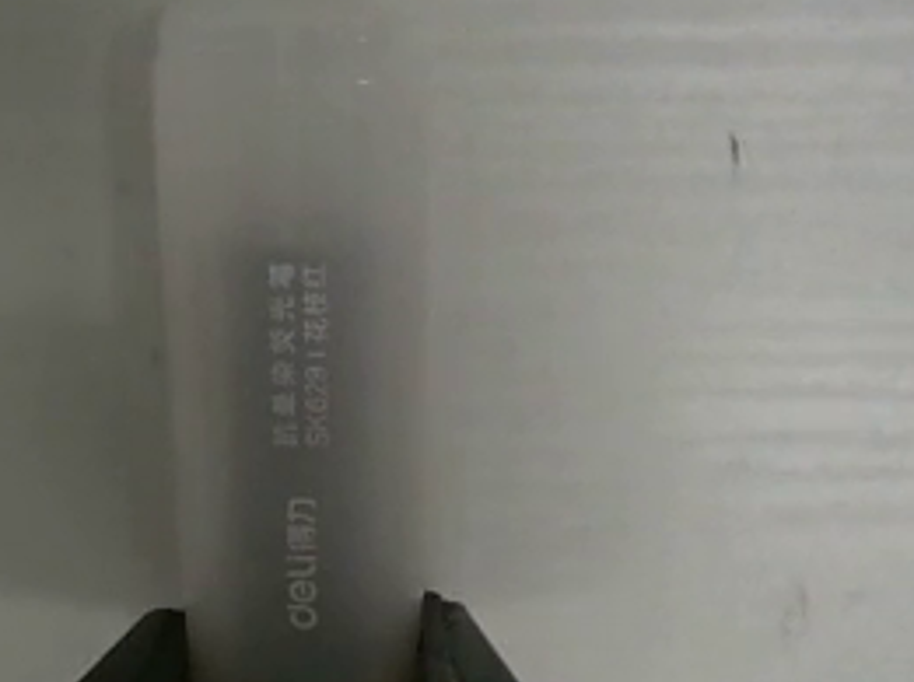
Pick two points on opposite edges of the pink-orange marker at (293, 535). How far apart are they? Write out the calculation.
Real size: about 2.4 cm
Edges: (182, 542), (420, 528)
Apparent size = sqrt((420 - 182)^2 + (542 - 528)^2) = 238 px
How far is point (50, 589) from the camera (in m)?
0.156
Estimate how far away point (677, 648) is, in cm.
16.0
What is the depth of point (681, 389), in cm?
14.5
